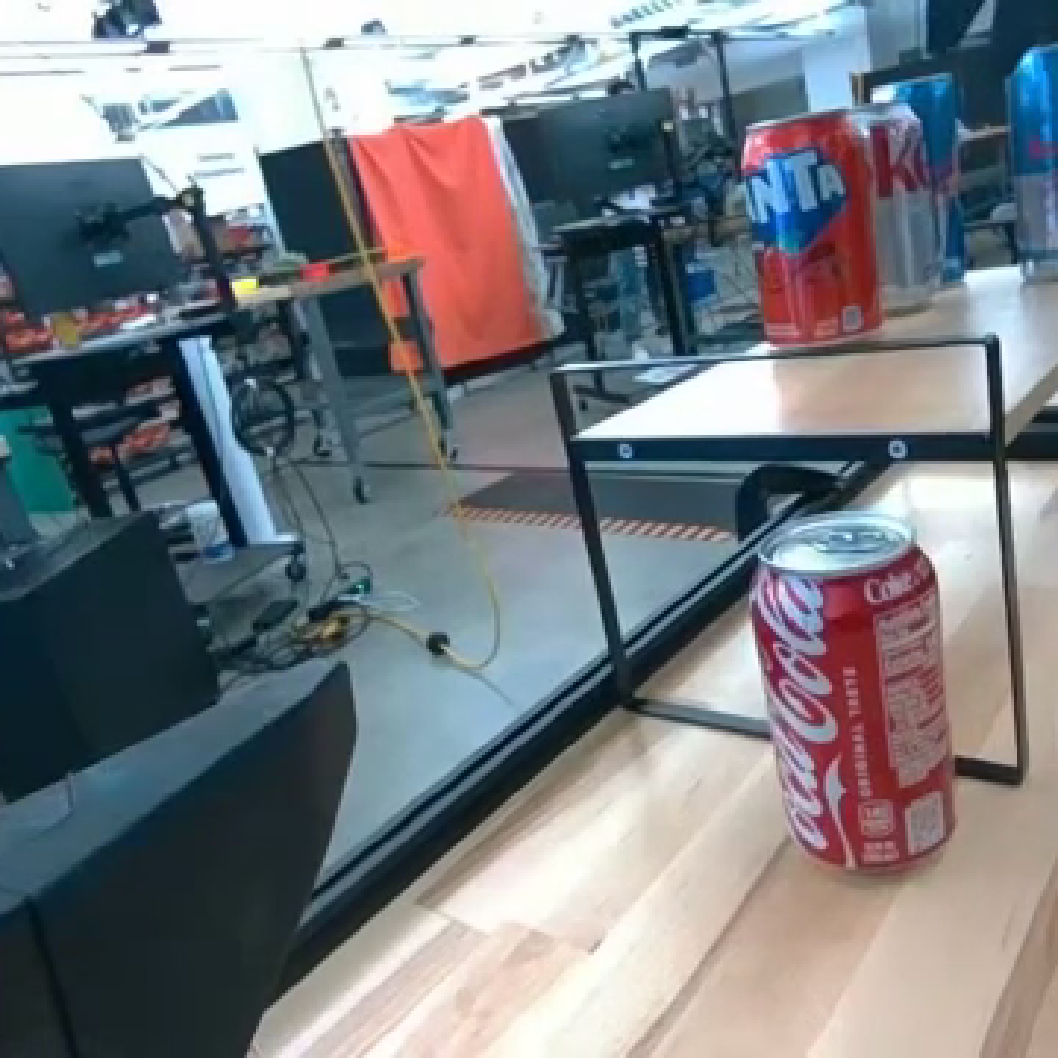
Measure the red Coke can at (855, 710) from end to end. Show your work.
Actual span ≈ 13.0 cm
Edges: (836, 511), (871, 871)
Apparent span = √((871 − 836)² + (871 − 511)²) = 362 px
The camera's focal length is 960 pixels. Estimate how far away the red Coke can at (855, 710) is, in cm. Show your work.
Distance = focal length × actual span ÷ apparent span = 960 × 13.0 ÷ 362 = 34.5 cm
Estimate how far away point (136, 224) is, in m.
3.001
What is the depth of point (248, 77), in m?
4.559
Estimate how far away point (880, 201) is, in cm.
56.1
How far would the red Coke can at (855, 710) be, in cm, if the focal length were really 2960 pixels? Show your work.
Distance = focal length × actual span ÷ apparent span = 2960 × 13.0 ÷ 362 = 106.3 cm
